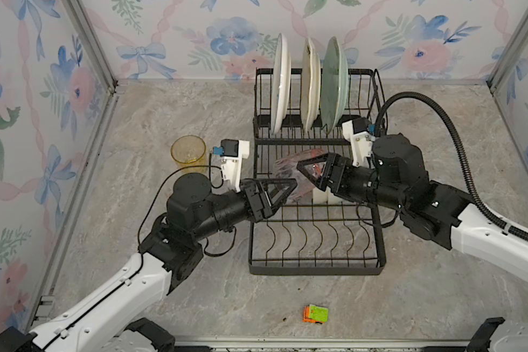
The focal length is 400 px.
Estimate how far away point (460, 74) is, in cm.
125.6
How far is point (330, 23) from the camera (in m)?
1.11
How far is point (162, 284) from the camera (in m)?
0.56
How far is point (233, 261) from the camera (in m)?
0.88
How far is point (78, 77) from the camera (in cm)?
108.5
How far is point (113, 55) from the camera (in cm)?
118.4
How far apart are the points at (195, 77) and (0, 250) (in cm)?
67.5
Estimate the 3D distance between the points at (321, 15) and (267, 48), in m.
0.19
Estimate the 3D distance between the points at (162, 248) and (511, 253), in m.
0.47
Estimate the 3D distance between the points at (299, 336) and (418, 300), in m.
0.26
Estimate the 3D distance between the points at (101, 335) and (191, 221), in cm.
18.3
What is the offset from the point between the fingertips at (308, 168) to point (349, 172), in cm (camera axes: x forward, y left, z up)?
-8.2, -6.4, 0.4
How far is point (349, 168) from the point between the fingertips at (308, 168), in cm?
10.4
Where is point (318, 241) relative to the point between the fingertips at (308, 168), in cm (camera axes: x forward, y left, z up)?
13.9, -3.3, -17.8
